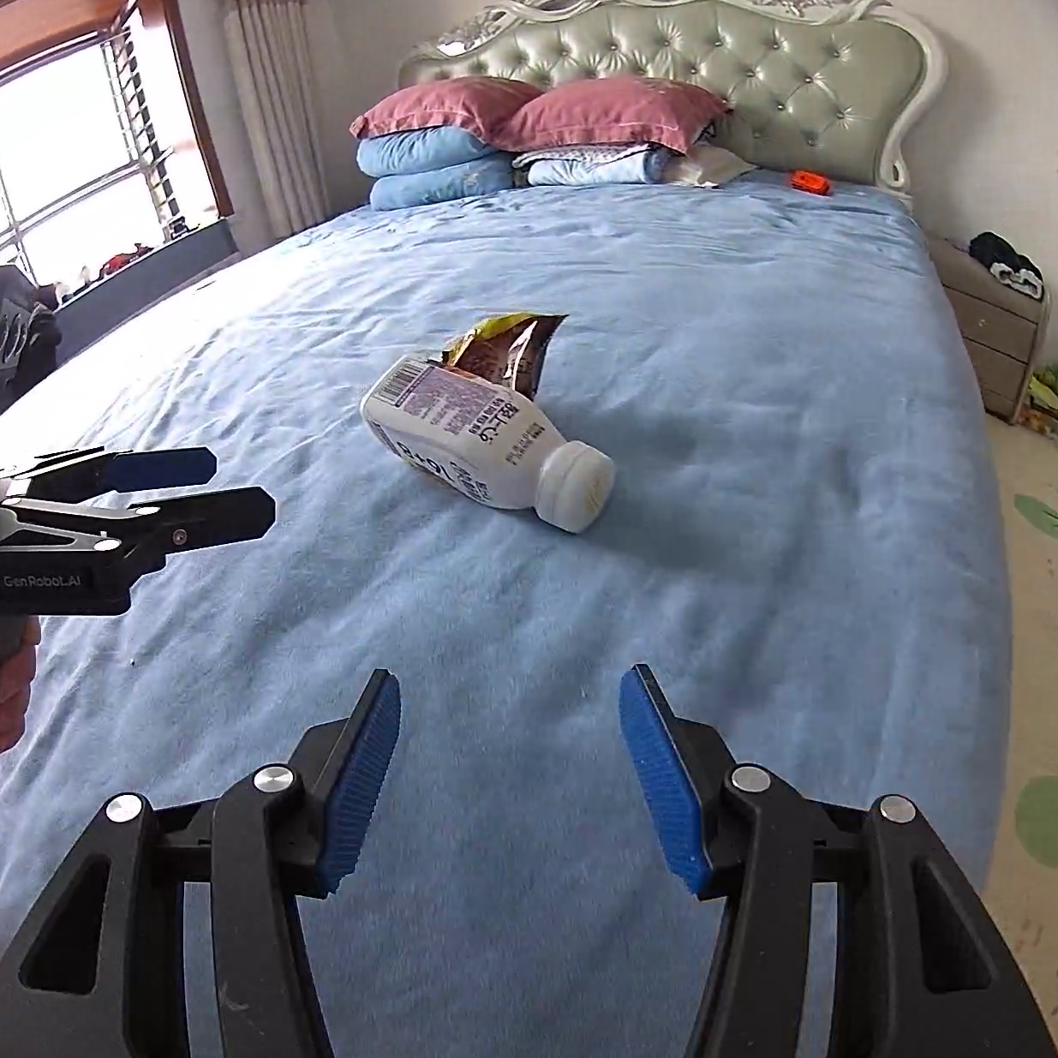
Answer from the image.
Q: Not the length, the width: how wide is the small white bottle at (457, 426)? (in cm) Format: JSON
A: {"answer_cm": 5.6}
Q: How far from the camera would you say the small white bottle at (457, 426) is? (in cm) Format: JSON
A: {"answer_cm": 24.1}
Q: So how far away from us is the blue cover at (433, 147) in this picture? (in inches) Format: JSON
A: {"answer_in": 50.4}
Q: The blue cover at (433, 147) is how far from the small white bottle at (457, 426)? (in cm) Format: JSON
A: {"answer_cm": 159.0}
